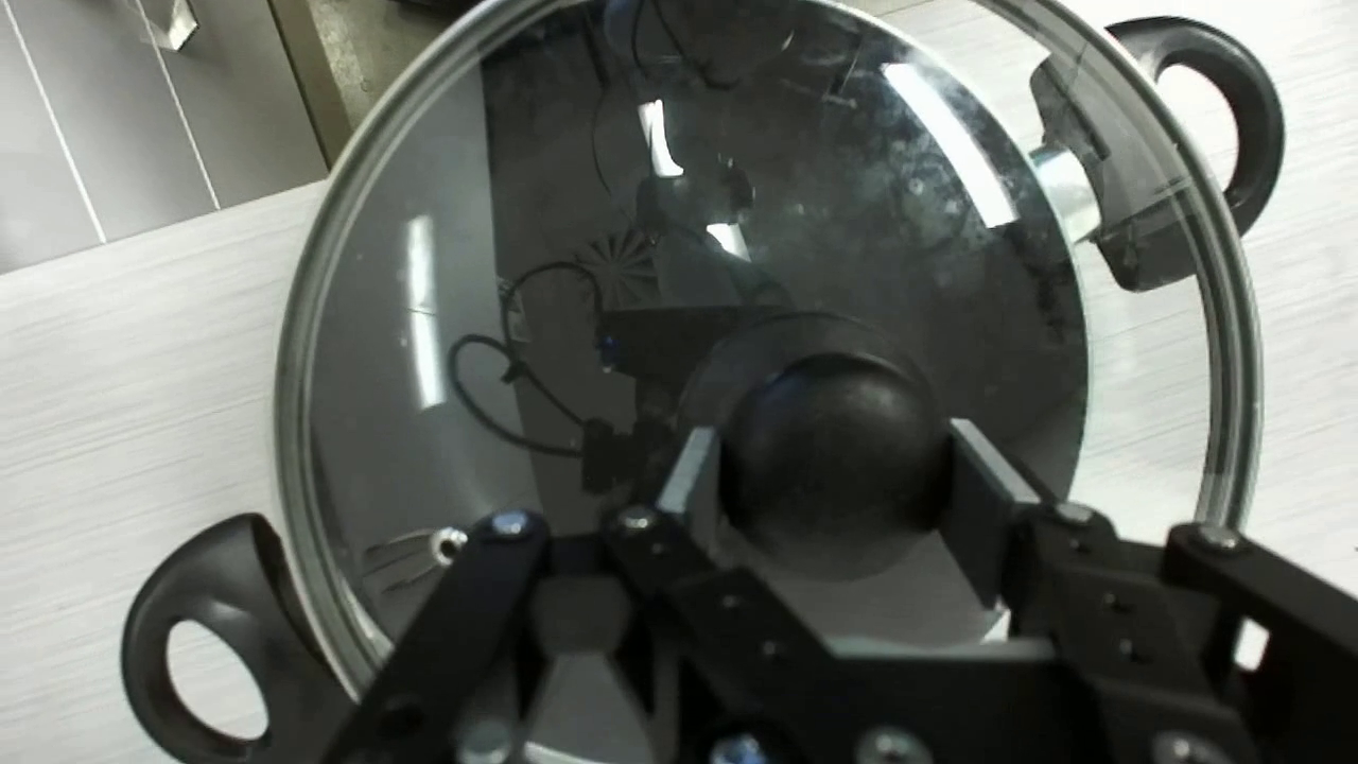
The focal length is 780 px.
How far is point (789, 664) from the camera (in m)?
0.08
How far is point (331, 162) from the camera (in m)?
1.13
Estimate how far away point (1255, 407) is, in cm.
21.1
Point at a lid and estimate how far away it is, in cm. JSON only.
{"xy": [648, 176], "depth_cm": 19.2}
